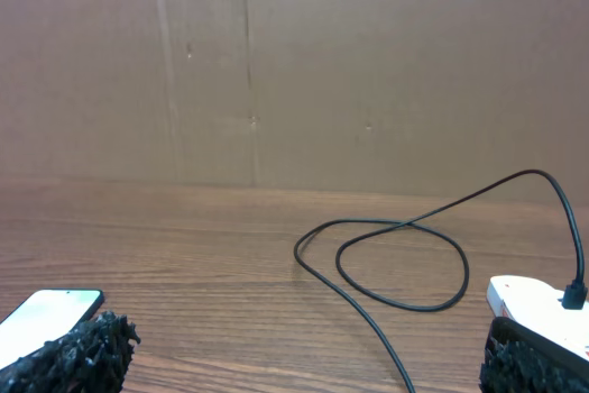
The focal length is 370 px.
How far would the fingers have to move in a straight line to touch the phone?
Distance is 36.5cm.
